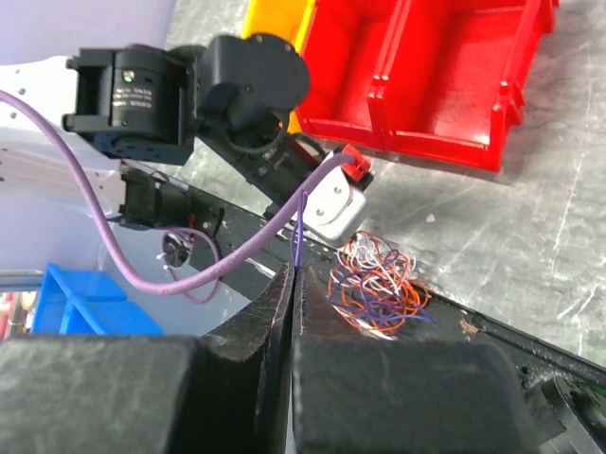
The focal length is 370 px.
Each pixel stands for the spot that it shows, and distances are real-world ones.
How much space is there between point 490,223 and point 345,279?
6.68 inches

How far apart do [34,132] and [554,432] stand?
38.3 cm

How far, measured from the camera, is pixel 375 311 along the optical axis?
15.74 inches

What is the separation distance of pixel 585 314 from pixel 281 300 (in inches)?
12.75

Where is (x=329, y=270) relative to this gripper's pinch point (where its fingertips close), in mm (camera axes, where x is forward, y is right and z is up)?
(322, 30, -40)

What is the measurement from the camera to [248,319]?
0.290ft

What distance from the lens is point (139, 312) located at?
707 millimetres

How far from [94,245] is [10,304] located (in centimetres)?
56.2

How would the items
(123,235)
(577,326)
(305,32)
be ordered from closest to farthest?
1. (577,326)
2. (305,32)
3. (123,235)

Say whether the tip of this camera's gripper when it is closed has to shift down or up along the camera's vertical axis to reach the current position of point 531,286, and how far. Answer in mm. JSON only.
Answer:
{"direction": "down", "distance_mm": 37}

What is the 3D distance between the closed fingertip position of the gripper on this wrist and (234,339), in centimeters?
7.5

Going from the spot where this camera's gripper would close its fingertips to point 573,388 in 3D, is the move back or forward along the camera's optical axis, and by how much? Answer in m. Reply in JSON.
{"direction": "forward", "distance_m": 0.072}

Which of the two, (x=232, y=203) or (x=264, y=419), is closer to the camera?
(x=264, y=419)

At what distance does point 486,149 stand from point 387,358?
1.119 feet

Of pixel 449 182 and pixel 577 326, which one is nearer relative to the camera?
pixel 577 326

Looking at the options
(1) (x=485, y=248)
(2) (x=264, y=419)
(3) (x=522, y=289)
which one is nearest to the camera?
(2) (x=264, y=419)

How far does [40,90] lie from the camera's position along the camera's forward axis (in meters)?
0.262

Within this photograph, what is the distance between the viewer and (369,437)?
0.029m

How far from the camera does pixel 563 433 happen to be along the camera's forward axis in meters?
0.198

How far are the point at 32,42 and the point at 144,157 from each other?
589 mm

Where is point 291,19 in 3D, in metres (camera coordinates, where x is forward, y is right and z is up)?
(0.543, -0.028, 0.302)

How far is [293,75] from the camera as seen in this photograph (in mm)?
255

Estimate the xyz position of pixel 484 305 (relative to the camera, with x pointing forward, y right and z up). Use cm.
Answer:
(35.9, 16.9, -7.9)

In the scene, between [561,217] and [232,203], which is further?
[232,203]

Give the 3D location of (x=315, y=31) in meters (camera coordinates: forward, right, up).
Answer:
(0.433, 0.006, 0.227)

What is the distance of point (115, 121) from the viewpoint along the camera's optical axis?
0.253m

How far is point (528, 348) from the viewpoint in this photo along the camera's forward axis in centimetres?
33.1
